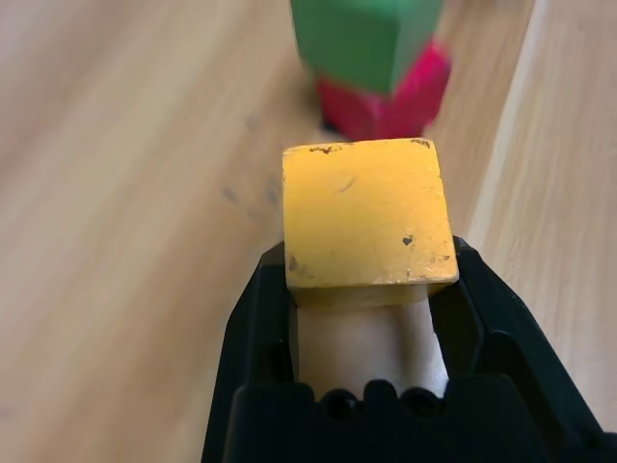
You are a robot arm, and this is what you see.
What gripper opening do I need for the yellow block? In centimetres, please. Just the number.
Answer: 4.2
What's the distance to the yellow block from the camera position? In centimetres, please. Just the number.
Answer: 9.7
